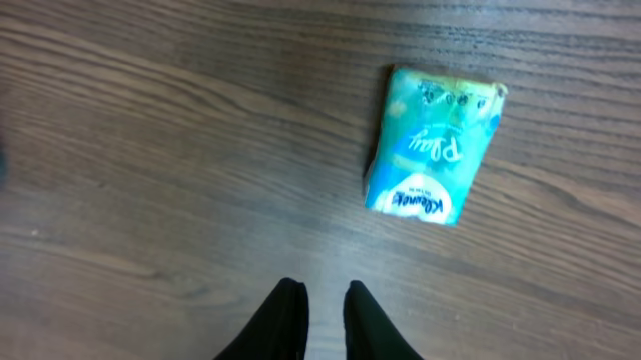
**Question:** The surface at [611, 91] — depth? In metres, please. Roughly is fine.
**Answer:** about 0.16 m

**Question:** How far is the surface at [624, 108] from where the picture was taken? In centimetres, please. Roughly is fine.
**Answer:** about 16 cm

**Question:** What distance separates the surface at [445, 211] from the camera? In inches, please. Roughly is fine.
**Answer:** about 7 in

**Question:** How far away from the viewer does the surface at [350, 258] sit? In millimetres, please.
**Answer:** about 224 mm

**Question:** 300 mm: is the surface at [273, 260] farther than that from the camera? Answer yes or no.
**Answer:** no

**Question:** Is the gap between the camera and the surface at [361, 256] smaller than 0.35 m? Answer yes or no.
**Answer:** yes

